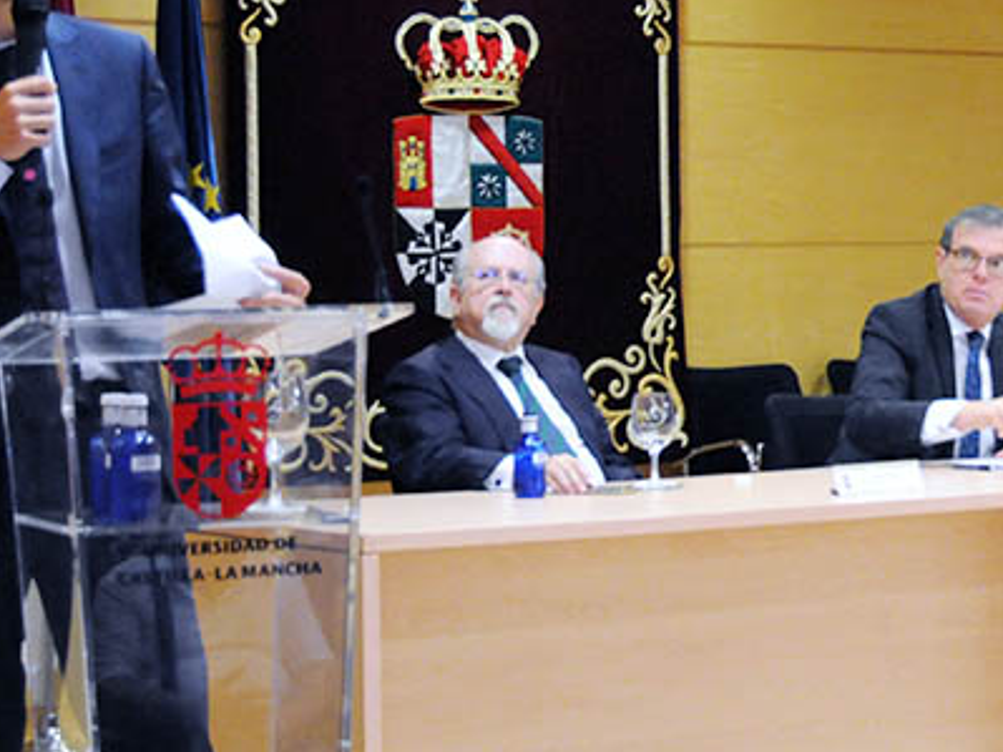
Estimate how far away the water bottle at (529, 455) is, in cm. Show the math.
Opposite edges: (528, 413), (529, 498)
Actual span ≈ 14.8 cm
Span in pixels = sqrt((529 - 528)^2 + (498 - 413)^2) = 85 px
Focal length ≈ 2300 px
Depth = focal length * actual span / span in pixels = 2300 * 14.8 / 85 = 400.5 cm
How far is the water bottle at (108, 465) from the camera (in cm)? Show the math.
Opposite edges: (111, 389), (111, 527)
Actual span ≈ 14.3 cm
Span in pixels = 527 - 389 = 138 px
Depth = focal length * actual span / span in pixels = 2300 * 14.3 / 138 = 238.3 cm
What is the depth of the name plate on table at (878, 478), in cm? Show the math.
Opposite edges: (831, 484), (924, 478)
Actual span ≈ 16.8 cm
Span in pixels = sqrt((924 - 831)^2 + (484 - 478)^2) = 93 px
Depth = focal length * actual span / span in pixels = 2300 * 16.8 / 93 = 415.5 cm
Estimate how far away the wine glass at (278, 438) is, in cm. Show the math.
Opposite edges: (290, 360), (277, 516)
Actual span ≈ 17.2 cm
Span in pixels = sqrt((290 - 277)^2 + (516 - 360)^2) = 157 px
Depth = focal length * actual span / span in pixels = 2300 * 17.2 / 157 = 252.0 cm
